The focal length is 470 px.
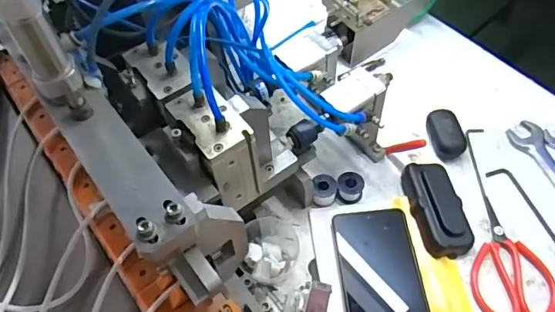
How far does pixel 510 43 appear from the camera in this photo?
65.23 inches

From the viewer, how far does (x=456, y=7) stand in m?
1.98

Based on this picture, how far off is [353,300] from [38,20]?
1.182 ft

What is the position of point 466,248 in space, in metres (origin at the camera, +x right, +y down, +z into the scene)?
(0.196, 0.095, 0.490)

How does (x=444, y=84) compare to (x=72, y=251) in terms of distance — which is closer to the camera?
(x=72, y=251)

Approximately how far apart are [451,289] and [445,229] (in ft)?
0.20

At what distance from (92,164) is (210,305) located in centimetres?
13.2

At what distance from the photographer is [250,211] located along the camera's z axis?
480 millimetres

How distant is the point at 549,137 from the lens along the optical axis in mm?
568

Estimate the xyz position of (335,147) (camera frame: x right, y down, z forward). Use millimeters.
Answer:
(71, -11, 583)

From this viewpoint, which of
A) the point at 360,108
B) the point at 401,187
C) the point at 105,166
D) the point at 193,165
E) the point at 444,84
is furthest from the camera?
the point at 444,84

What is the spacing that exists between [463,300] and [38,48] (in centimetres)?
43.2

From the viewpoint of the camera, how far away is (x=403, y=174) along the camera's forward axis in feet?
1.77

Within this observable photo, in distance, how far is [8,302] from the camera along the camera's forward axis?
1.184 feet

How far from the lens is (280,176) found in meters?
0.46

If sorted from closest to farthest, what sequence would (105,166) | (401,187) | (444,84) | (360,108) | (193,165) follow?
1. (105,166)
2. (193,165)
3. (360,108)
4. (401,187)
5. (444,84)

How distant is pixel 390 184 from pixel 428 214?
63 mm

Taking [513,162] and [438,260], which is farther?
[513,162]

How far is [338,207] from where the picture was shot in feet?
1.74

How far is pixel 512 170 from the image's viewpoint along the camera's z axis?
1.785 feet

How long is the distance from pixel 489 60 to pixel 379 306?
0.38 metres

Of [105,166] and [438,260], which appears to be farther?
[438,260]

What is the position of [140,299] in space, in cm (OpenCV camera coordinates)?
(-10.3, 10.7, 35.5)
